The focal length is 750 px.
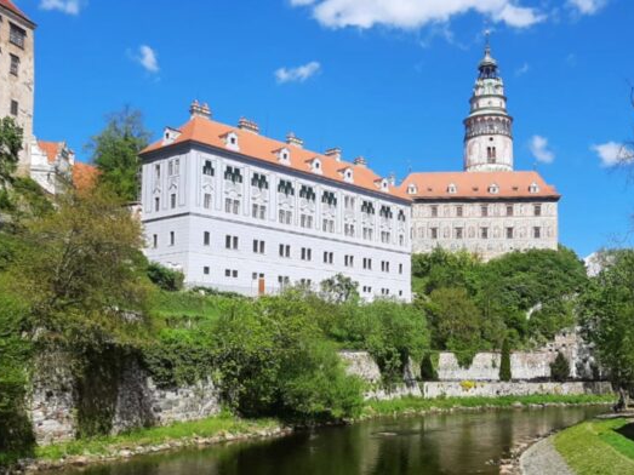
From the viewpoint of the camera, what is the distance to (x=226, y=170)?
59.3 metres

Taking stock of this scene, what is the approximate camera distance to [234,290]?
190ft

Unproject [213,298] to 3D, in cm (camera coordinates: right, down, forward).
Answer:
(-708, 421, 5201)

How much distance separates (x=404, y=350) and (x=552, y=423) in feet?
40.1

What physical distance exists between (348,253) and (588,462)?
1873 inches

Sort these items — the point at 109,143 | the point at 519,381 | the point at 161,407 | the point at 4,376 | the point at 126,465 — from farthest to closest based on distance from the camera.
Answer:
the point at 109,143, the point at 519,381, the point at 161,407, the point at 126,465, the point at 4,376

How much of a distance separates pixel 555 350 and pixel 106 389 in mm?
43441

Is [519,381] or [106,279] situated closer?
[106,279]

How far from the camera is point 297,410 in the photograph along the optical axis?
36261 mm

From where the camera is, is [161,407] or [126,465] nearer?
[126,465]

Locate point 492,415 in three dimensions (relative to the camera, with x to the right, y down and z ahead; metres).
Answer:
(10.93, 11.05, 46.29)

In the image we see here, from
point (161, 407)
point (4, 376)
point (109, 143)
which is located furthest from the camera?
point (109, 143)

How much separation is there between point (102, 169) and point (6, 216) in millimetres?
29549

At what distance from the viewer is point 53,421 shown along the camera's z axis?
2670cm

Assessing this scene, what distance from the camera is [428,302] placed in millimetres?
66075

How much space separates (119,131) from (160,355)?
4653cm

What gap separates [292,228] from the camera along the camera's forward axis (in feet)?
210

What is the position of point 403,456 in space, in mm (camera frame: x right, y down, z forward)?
(3340, 8487, 29009)

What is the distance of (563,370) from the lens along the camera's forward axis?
199 feet

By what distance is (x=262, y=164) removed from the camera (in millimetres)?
62093

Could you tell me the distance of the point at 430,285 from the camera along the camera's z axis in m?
78.7

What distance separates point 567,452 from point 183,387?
1633 cm

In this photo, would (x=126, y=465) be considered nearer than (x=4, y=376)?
No
